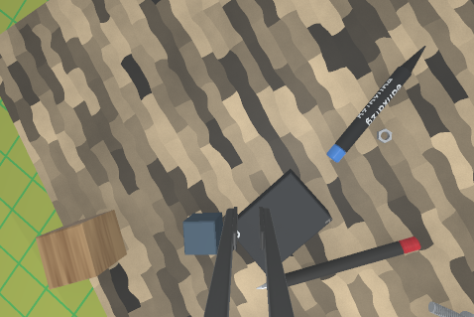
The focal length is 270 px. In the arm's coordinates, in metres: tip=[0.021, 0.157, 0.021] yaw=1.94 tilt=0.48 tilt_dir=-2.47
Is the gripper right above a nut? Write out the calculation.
Nut: pixel (388, 133)
Where the gripper would land: (267, 176)
Offset right in the picture ~ 0.094 m
Offset up in the picture ~ 0.035 m
Picture right, in the arm's axes = (cos(yaw), sin(yaw)) = (cos(1.94), sin(1.94)) = (-0.361, 0.933)
Picture up, in the arm's axes = (-sin(yaw), cos(yaw)) = (-0.933, -0.361)
Move = offset right * picture right + offset up * picture up = 0.094 * (-0.361, 0.933) + 0.035 * (-0.933, -0.361) = (-0.067, 0.075) m
Target = tip + move = (0.021, 0.157) + (-0.067, 0.075) = (-0.046, 0.232) m
Length of the move = sqrt((-0.067)**2 + 0.075**2) = 0.101 m
Lined up (within 0.02 m)? 0.101 >= 0.02, so no
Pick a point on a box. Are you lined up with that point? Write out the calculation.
Box: pixel (287, 215)
Where the gripper would land: (267, 176)
Offset right in the picture ~ 0.015 m
Offset up in the picture ~ -0.024 m
Picture right, in the arm's axes = (cos(yaw), sin(yaw)) = (cos(1.94), sin(1.94)) = (-0.361, 0.933)
Picture up, in the arm's axes = (-sin(yaw), cos(yaw)) = (-0.933, -0.361)
Move = offset right * picture right + offset up * picture up = 0.015 * (-0.361, 0.933) + (-0.024) * (-0.933, -0.361) = (0.017, 0.023) m
Target = tip + move = (0.021, 0.157) + (0.017, 0.023) = (0.038, 0.180) m
Length of the move = sqrt(0.017**2 + 0.023**2) = 0.029 m
Lined up (within 0.02 m)? 0.029 >= 0.02, so no
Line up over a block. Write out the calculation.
Block: pixel (202, 234)
Where the gripper would land: (267, 176)
Offset right in the picture ~ -0.048 m
Offset up in the picture ~ -0.041 m
Picture right, in the arm's axes = (cos(yaw), sin(yaw)) = (cos(1.94), sin(1.94)) = (-0.361, 0.933)
Picture up, in the arm's axes = (-sin(yaw), cos(yaw)) = (-0.933, -0.361)
Move = offset right * picture right + offset up * picture up = -0.048 * (-0.361, 0.933) + (-0.041) * (-0.933, -0.361) = (0.056, -0.030) m
Target = tip + move = (0.021, 0.157) + (0.056, -0.030) = (0.077, 0.127) m
Length of the move = sqrt(0.056**2 + (-0.030)**2) = 0.064 m
Lined up to begin with (within 0.02 m)? 0.064 >= 0.02, so no
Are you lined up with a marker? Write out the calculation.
Marker: pixel (373, 107)
Where the gripper would land: (267, 176)
Offset right in the picture ~ 0.081 m
Offset up in the picture ~ 0.054 m
Picture right, in the arm's axes = (cos(yaw), sin(yaw)) = (cos(1.94), sin(1.94)) = (-0.361, 0.933)
Picture up, in the arm's axes = (-sin(yaw), cos(yaw)) = (-0.933, -0.361)
Move = offset right * picture right + offset up * picture up = 0.081 * (-0.361, 0.933) + 0.054 * (-0.933, -0.361) = (-0.080, 0.056) m
Target = tip + move = (0.021, 0.157) + (-0.080, 0.056) = (-0.059, 0.213) m
Length of the move = sqrt((-0.080)**2 + 0.056**2) = 0.098 m
Lined up (within 0.02 m)? 0.098 >= 0.02, so no
